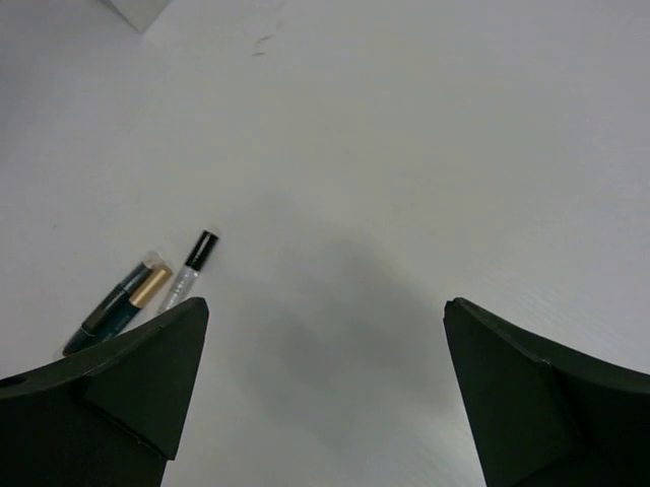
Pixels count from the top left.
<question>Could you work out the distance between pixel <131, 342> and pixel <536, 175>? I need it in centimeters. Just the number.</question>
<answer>29.3</answer>
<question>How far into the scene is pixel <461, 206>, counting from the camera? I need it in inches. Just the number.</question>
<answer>12.0</answer>
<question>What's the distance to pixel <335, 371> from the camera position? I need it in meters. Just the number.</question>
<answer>0.295</answer>
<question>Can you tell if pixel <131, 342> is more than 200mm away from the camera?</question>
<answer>No</answer>
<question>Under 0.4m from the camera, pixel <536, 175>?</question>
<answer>Yes</answer>
